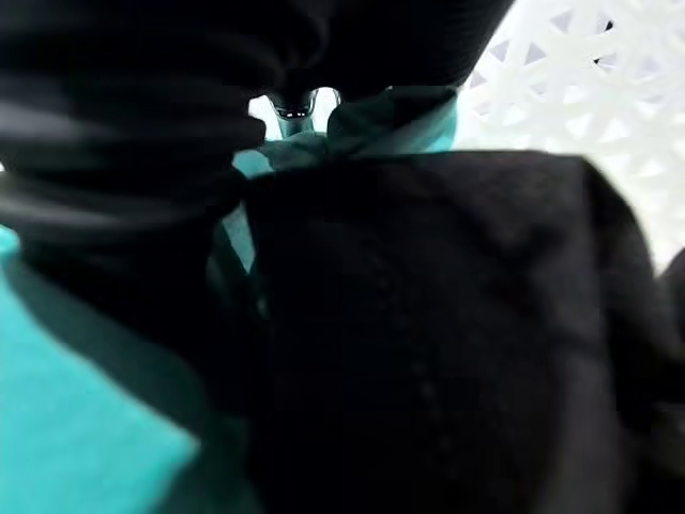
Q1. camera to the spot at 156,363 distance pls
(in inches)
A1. About 2.2 inches.

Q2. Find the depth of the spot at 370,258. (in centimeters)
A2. Approximately 6.7 centimeters.

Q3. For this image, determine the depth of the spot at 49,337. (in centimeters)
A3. Approximately 4.8 centimeters.

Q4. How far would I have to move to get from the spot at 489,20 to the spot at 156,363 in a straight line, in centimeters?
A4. Best guess: 9.7 centimeters.

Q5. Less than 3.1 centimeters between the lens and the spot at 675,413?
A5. nope

